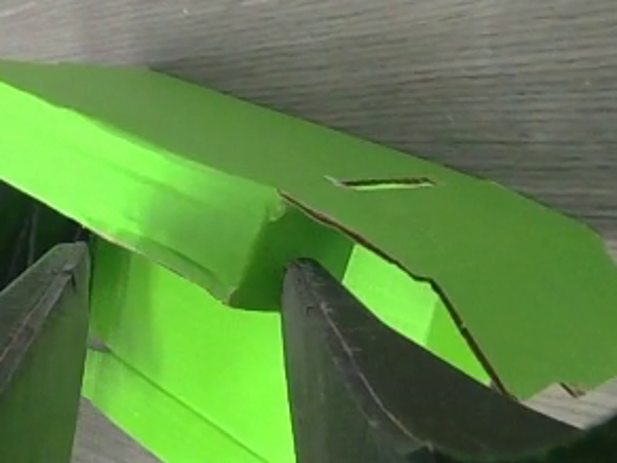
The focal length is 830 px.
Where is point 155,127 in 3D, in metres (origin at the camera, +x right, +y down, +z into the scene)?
(-0.034, -0.023, 0.177)

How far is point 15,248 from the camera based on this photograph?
24.8 cm

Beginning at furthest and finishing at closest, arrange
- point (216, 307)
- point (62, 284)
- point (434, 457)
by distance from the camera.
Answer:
point (216, 307) > point (62, 284) > point (434, 457)

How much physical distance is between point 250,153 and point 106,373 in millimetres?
146

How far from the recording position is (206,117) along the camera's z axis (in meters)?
0.205

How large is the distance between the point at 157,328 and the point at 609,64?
165 mm

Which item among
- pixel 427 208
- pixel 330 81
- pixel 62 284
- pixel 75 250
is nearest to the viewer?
pixel 62 284

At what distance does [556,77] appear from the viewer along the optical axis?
0.189 m

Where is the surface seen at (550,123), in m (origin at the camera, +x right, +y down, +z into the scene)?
(0.054, -0.024, 0.193)

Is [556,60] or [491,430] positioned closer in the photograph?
[491,430]

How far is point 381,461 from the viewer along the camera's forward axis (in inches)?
2.84

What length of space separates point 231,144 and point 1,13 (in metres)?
0.193

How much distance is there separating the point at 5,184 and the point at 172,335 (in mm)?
76

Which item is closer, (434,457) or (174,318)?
(434,457)

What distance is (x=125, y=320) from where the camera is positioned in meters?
0.284

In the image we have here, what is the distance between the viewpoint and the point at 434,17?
0.672 ft

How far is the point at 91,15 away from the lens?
11.25 inches

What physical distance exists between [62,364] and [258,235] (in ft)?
0.141

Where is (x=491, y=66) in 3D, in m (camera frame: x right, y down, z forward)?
(0.042, -0.039, 0.198)

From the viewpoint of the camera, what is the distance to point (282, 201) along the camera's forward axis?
0.480 feet

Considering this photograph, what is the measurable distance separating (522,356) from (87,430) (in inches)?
9.58

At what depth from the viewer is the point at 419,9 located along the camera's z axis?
0.207m

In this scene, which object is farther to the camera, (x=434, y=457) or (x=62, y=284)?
(x=62, y=284)
